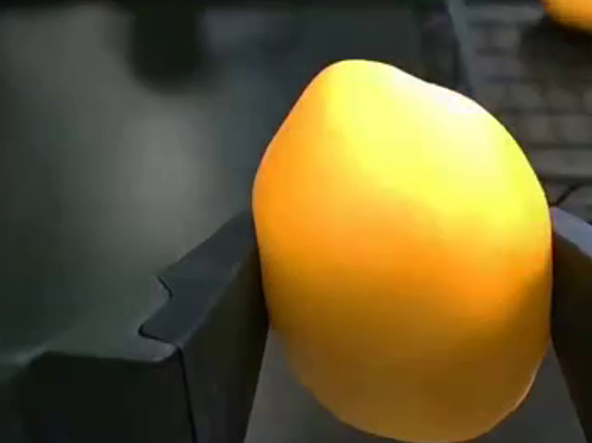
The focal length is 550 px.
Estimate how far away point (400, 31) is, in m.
0.43
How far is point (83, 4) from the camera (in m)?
0.40
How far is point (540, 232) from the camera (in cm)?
8.9
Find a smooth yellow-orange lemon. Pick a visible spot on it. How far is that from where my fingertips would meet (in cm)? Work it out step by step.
Where the fingertips would meet: at (420, 239), depth: about 10.9 cm
Smooth yellow-orange lemon: at (403, 266), depth: about 8.0 cm
Forward = object depth - fingertip depth = 8.0 - 10.9 = -2.9 cm
Right of the fingertips: about -0.5 cm
Down from the fingertips: about -0.1 cm
Straight-line distance = sqrt(forward^2 + right^2 + down^2) = sqrt((-2.9)^2 + (-0.5)^2 + (-0.1)^2) = 2.9 cm
